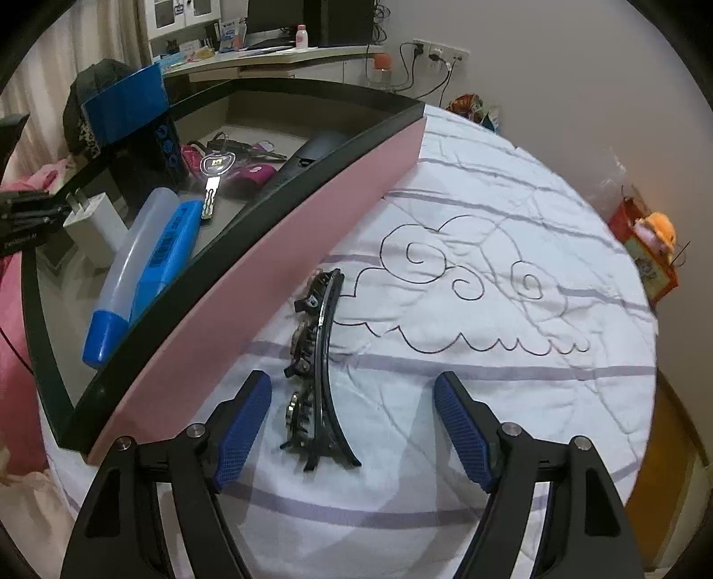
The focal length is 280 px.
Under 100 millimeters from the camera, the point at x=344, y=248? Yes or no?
No.

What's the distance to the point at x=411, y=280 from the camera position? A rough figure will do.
Along the camera's viewing axis, the point at x=411, y=280 is 143 millimeters out.

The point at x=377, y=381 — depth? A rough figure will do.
The depth at the point at x=377, y=381 is 114 millimeters.

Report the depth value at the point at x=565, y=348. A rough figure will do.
The depth of the point at x=565, y=348 is 121 millimeters.

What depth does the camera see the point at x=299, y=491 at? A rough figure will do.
The point at x=299, y=491 lies at roughly 87 millimeters from the camera.

